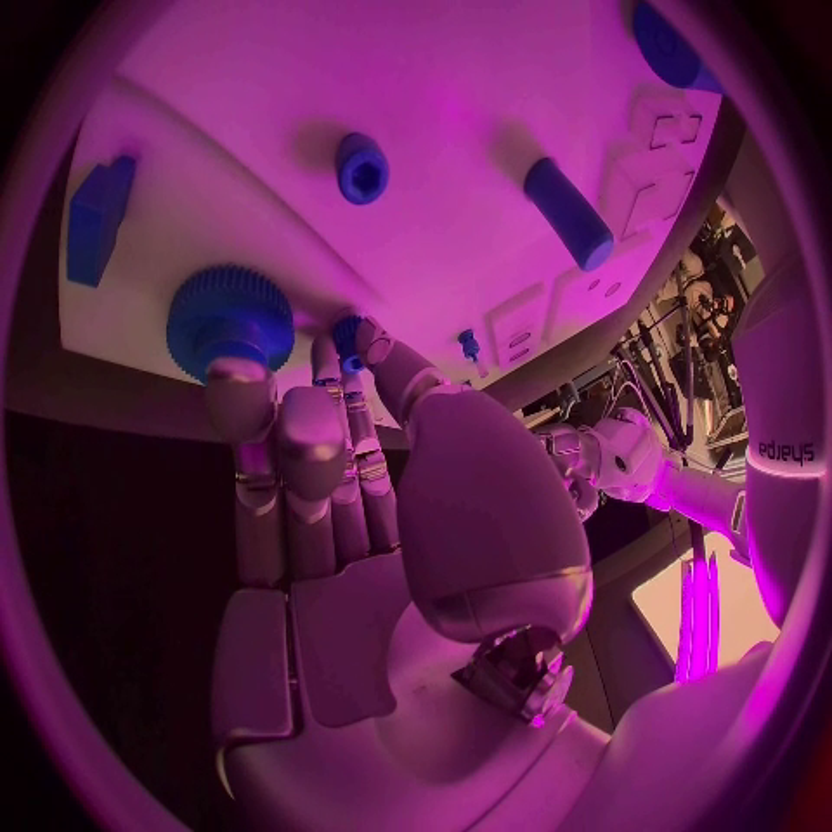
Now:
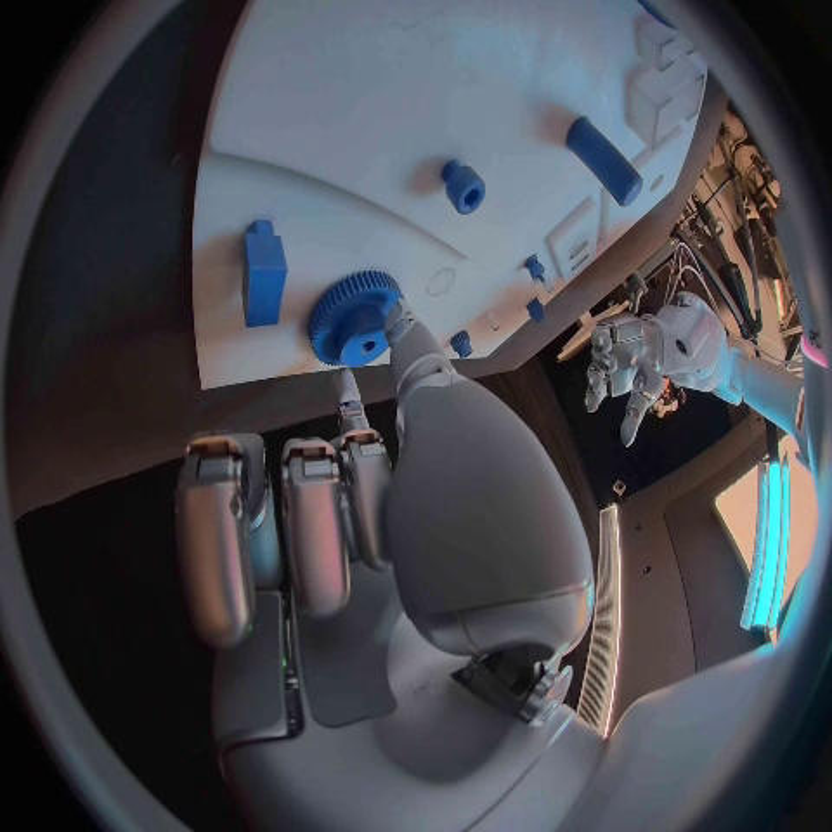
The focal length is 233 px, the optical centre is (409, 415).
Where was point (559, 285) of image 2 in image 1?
[494, 373]
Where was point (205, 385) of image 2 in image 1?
[64, 343]
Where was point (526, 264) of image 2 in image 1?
[460, 337]
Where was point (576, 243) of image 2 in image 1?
[518, 331]
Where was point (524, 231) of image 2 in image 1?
[459, 291]
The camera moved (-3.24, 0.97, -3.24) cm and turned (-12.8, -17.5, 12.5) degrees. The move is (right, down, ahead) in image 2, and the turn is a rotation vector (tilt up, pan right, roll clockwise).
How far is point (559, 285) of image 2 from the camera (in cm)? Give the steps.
Same point in image 1: (494, 373)
Lens distortion: too large to triangulate
Depth by eye ~ 25.9 cm
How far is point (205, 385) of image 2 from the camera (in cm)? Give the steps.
Same point in image 1: (64, 343)
Lens distortion: too large to triangulate
Depth by eye ~ 11.2 cm
